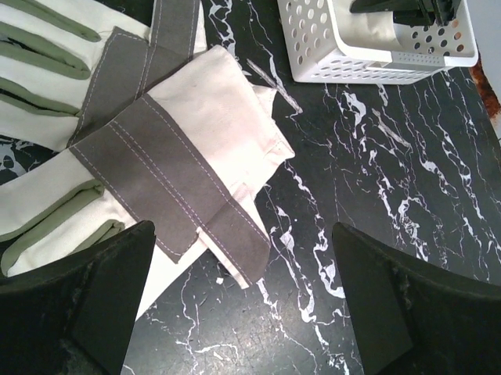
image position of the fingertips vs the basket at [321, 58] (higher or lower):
lower
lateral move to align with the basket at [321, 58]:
right 7.1 cm
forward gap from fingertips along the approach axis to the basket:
19.6 cm
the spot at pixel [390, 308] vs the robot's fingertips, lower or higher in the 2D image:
lower
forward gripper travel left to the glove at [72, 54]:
15.6 cm
